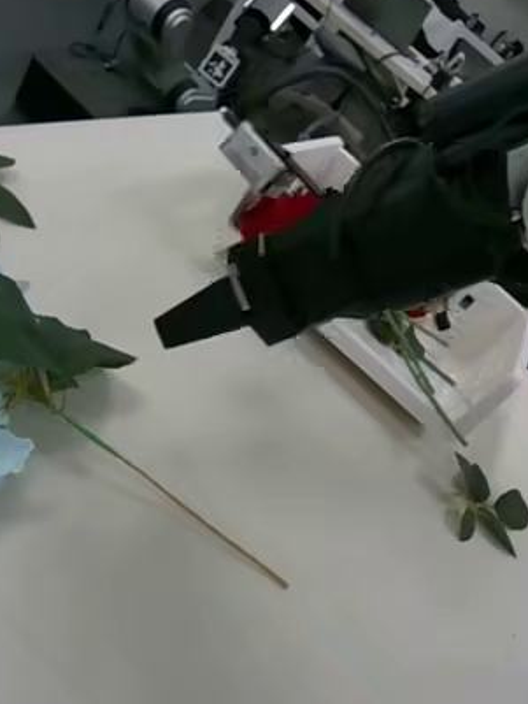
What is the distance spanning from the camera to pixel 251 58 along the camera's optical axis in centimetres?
204.6

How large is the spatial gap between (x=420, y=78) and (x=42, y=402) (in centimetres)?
274.6

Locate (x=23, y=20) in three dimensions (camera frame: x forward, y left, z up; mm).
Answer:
(2928, 1003, 1388)

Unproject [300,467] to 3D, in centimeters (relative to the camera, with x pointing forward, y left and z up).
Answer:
(59.5, -3.2, -10.1)

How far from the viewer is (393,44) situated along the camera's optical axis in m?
2.970

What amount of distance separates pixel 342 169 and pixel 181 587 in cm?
65.2

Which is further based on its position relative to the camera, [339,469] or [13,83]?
[13,83]

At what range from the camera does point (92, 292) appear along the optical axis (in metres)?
0.604

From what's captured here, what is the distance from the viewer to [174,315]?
42.0 centimetres

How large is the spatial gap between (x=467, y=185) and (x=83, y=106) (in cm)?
206.1

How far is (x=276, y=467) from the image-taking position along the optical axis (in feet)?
1.894

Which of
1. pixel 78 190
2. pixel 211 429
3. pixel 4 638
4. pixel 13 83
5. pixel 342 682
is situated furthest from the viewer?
pixel 13 83

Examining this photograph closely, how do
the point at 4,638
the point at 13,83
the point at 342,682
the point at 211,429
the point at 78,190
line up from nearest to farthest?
the point at 4,638
the point at 342,682
the point at 211,429
the point at 78,190
the point at 13,83

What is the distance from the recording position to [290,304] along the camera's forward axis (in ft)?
1.332

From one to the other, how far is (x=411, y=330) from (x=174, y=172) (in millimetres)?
354

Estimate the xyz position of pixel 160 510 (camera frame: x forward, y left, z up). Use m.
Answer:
(0.477, 0.071, -0.110)

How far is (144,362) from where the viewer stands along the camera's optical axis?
579 millimetres

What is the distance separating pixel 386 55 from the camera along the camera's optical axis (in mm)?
2817

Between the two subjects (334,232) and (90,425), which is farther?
(90,425)

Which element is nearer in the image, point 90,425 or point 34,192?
point 90,425

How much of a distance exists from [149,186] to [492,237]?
0.512 meters

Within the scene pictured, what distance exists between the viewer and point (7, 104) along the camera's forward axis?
2385 millimetres

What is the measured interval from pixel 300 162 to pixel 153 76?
5.262ft
